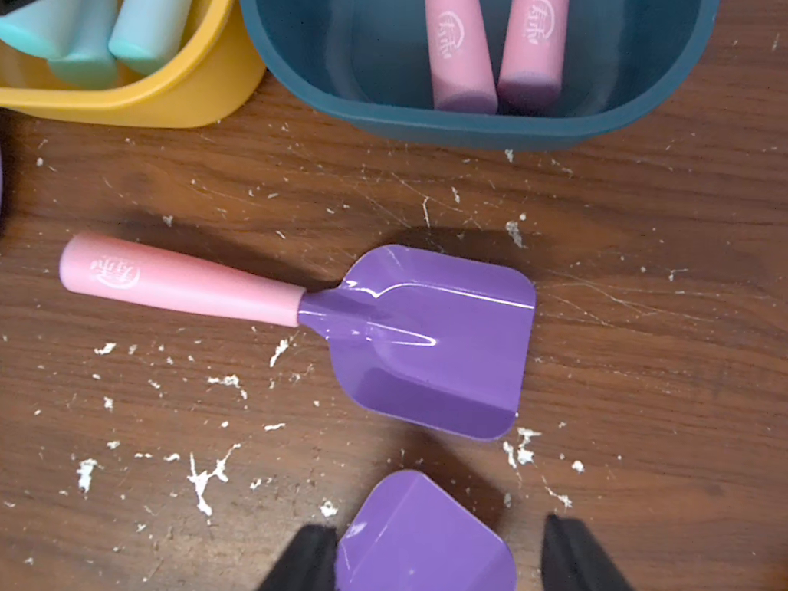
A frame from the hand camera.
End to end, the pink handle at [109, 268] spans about 10.3 cm.
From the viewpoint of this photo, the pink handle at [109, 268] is 22.6 cm away.
